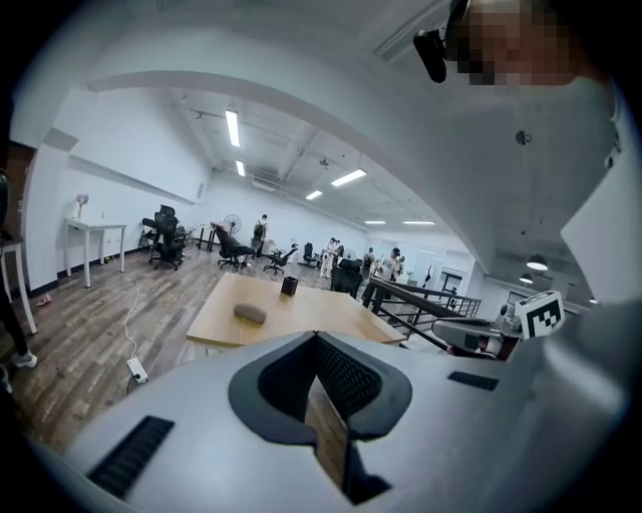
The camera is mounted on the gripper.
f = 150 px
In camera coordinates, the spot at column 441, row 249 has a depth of 16.3 feet.
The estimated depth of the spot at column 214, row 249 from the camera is 16.3 feet.
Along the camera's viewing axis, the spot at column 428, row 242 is 17.6 feet out.
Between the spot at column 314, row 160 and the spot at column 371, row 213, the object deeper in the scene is the spot at column 371, row 213.
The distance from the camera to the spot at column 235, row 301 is 2.5 feet.
